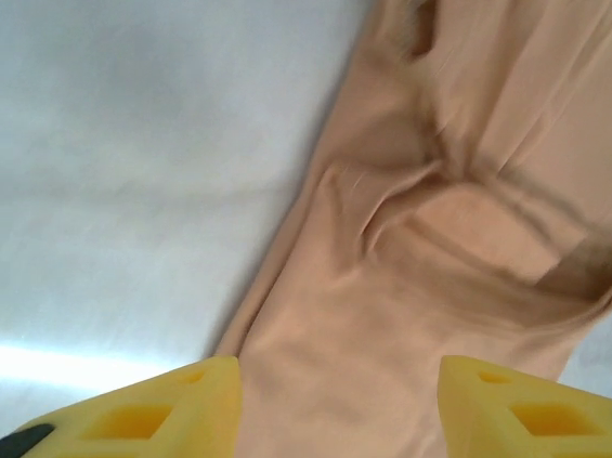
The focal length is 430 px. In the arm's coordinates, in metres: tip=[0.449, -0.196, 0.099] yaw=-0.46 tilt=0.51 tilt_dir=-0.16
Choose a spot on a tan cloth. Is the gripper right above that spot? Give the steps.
Tan cloth: at (507, 125)
Going straight down, the gripper lands at: (241, 259)
Offset right in the image ~ 0.115 m
Offset up in the image ~ 0.043 m
Image right, in the arm's axes = (cos(yaw), sin(yaw)) = (cos(-0.46), sin(-0.46)) = (0.896, -0.444)
Image up, in the arm's axes = (-sin(yaw), cos(yaw)) = (0.444, 0.896)
Move = offset right * image right + offset up * image up = 0.115 * (0.896, -0.444) + 0.043 * (0.444, 0.896) = (0.122, -0.013) m
New position = tip + move = (0.449, -0.196) + (0.122, -0.013) = (0.571, -0.209) m
Distance to move = sqrt(0.122**2 + (-0.013)**2) = 0.123 m
Lined up (within 0.02 m)? 0.123 >= 0.02, so no
